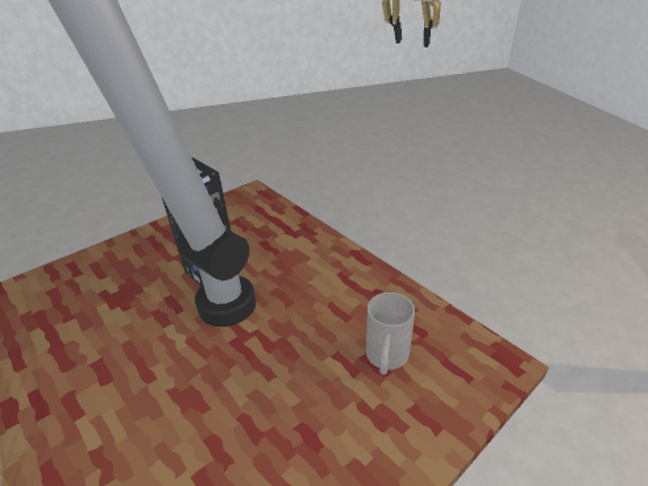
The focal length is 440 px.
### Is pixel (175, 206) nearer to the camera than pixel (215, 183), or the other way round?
Pixel (175, 206)

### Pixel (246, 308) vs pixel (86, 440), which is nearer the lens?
Pixel (86, 440)

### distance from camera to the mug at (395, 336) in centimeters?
Approximately 58.2 cm

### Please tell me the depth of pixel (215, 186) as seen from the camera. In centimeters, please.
Approximately 68.9 cm

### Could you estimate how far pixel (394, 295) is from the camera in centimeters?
Approximately 62.0 cm

